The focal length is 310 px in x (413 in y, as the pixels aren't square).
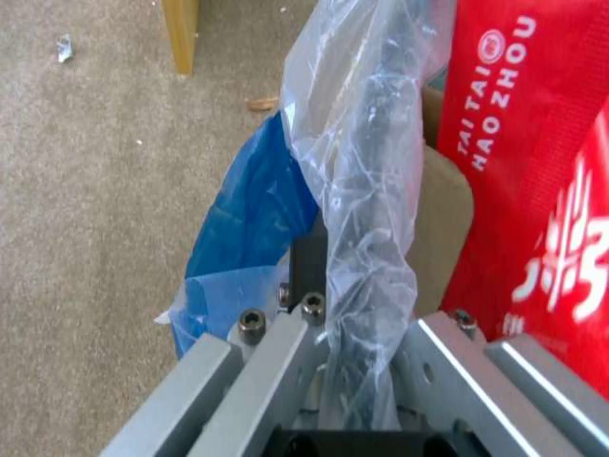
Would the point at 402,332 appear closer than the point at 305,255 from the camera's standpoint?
Yes

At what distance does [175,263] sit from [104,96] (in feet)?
0.78

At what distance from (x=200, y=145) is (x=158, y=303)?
0.19m

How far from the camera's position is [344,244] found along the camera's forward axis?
9.8 centimetres

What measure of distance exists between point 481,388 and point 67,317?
444 millimetres

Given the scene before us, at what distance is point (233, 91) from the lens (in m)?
0.51

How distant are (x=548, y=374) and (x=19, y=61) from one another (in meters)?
0.66

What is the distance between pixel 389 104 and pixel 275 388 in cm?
7.6

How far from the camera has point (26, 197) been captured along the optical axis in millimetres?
405

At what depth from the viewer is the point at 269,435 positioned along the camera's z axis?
6.8 centimetres

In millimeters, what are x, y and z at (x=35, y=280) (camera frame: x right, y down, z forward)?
(-329, 45, 376)

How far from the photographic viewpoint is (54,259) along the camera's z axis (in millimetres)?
386

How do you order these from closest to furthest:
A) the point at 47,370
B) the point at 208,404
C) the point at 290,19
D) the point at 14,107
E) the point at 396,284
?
the point at 208,404 < the point at 396,284 < the point at 47,370 < the point at 14,107 < the point at 290,19

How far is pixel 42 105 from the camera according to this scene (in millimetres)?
448

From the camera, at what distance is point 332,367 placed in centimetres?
9.2

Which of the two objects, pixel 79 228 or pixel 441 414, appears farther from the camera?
pixel 79 228

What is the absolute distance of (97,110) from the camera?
45.9 cm

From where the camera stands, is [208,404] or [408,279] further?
[408,279]

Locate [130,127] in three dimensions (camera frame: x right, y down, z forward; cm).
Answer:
(-25.8, -11.5, 45.8)

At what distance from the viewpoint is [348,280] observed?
9.5 cm

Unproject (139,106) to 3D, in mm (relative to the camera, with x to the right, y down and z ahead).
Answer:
(-252, -144, 472)

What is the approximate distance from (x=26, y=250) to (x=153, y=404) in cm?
44.6

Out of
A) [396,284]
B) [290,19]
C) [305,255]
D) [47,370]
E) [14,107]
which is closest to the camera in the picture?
[396,284]
